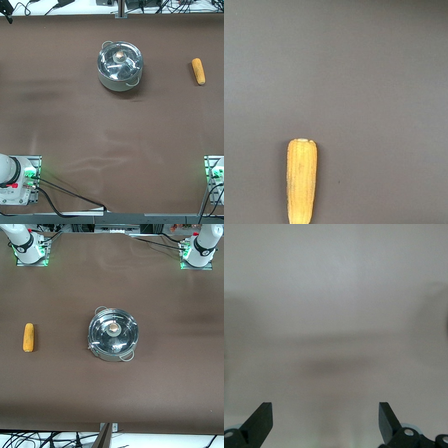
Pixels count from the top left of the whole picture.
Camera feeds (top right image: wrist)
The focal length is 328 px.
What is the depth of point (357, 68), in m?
0.587
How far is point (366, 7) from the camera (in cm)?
57.7
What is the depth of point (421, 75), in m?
0.592
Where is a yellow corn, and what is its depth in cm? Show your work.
Pixel: (302, 182)
Edge pixels: (286, 182), (315, 183)
Apparent size = √((315 - 286)² + (183 - 182)²) = 29 px
Real size ≈ 4.9 cm
Distance = focal length × real size / apparent size = 328 × 4.9 / 29 = 55.4 cm
